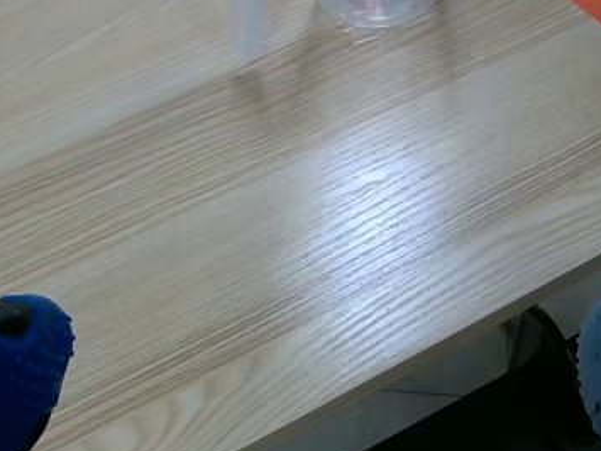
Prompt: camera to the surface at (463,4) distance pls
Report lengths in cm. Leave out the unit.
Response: 40.0

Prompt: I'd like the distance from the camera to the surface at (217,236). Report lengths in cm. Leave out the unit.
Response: 32.0

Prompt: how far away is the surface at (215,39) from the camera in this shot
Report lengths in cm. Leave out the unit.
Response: 40.6

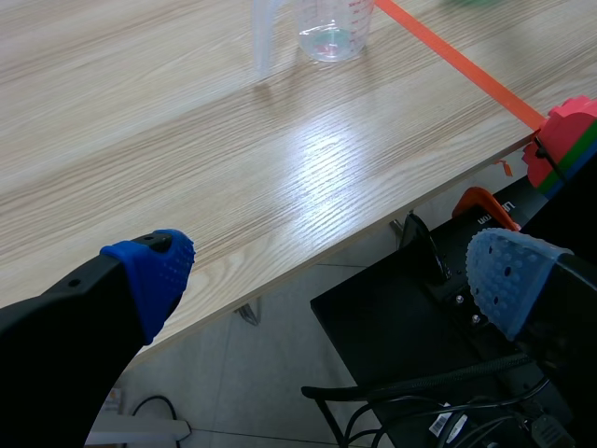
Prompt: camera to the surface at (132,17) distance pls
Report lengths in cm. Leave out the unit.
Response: 45.1

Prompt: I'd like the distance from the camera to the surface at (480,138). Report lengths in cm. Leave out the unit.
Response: 32.7

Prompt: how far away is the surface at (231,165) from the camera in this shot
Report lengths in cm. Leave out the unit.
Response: 32.8

